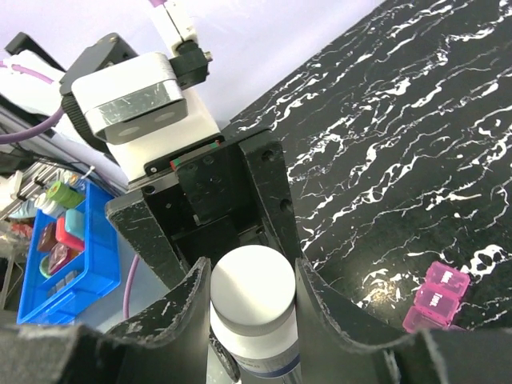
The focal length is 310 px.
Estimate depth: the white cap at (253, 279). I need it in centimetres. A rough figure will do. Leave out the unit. 13
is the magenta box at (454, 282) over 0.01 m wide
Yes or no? Yes.
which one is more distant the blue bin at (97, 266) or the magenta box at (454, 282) blue bin
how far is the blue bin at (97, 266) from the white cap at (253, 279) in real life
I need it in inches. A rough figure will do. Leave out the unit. 22
